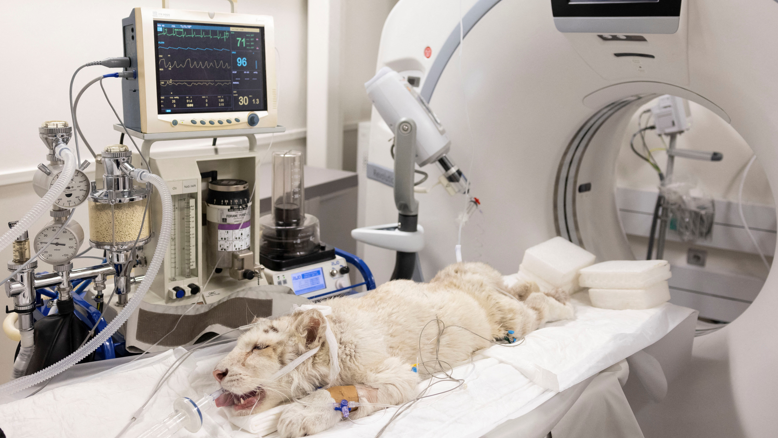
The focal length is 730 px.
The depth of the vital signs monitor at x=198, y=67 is 163.6 cm.
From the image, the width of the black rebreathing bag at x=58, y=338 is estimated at 12.9 cm.
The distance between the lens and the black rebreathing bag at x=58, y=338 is 135.5 cm.
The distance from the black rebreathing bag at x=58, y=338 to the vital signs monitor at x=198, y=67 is 63.8 cm.
